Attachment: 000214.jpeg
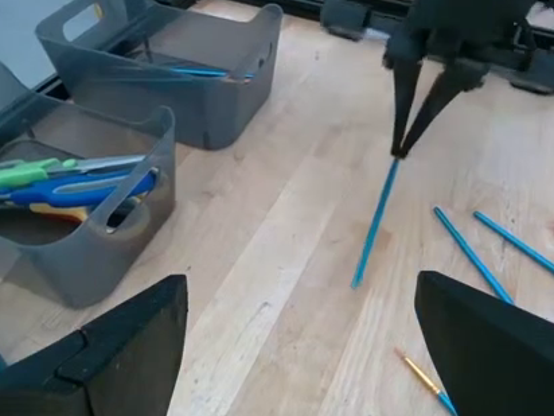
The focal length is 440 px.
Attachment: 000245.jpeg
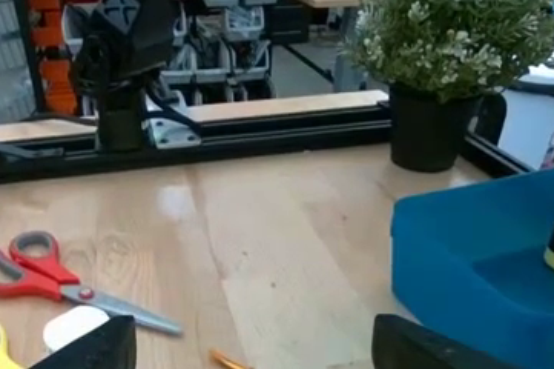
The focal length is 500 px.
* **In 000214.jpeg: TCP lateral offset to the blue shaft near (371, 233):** 3 in to the right
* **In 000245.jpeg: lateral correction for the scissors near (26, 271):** 6 in to the left
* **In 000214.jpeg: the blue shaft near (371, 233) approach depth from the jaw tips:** 8 in
